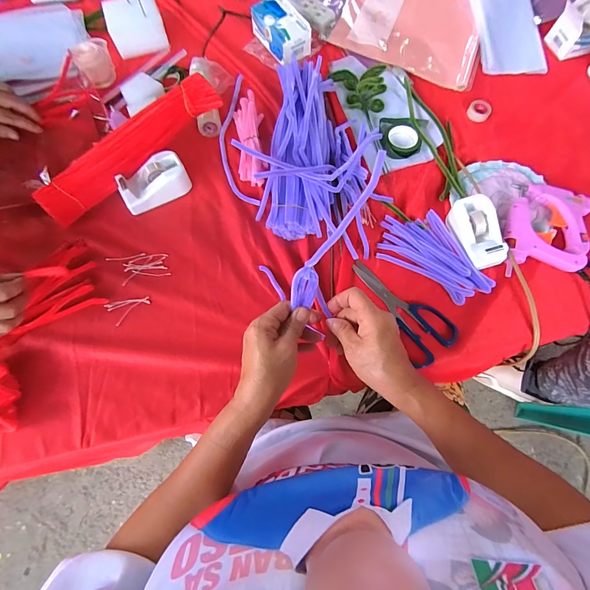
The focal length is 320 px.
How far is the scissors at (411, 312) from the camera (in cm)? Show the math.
Edge pixels: (358, 260), (426, 366)
Real size across the view ≈ 17.6 cm
Apparent size = √((426 - 358)² + (366 - 260)²) = 126 px
Depth = focal length · real size / apparent size = 320 · 17.6 / 126 = 44.7 cm
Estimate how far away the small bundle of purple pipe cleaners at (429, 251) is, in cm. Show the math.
Edge pixels: (383, 221), (494, 286)
Real size across the view ≈ 18.9 cm
Apparent size = √((494 - 383)² + (286 - 221)²) = 129 px
Depth = focal length · real size / apparent size = 320 · 18.9 / 129 = 46.9 cm
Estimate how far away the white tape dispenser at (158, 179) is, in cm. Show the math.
Edge pixels: (121, 198), (185, 168)
Real size across the view ≈ 10.4 cm
Apparent size = √((185 - 121)² + (198 - 168)²) = 71 px
Depth = focal length · real size / apparent size = 320 · 10.4 / 71 = 46.9 cm
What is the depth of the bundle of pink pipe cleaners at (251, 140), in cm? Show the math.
Edge pixels: (247, 89), (257, 186)
Real size across the view ≈ 15.6 cm
Apparent size = √((257 - 247)² + (186 - 89)²) = 98 px
Depth = focal length · real size / apparent size = 320 · 15.6 / 98 = 50.9 cm
